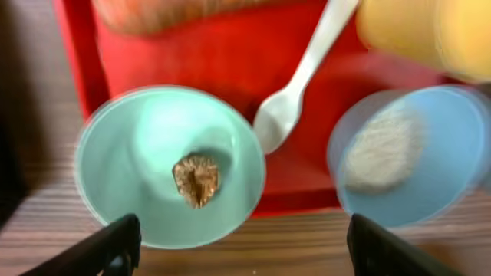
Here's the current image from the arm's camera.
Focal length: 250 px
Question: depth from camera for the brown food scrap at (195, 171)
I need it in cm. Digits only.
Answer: 18.7

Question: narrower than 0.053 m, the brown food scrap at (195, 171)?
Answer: yep

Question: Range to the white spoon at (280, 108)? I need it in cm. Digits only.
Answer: 19.4

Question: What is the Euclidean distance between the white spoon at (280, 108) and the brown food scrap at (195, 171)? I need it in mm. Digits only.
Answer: 81

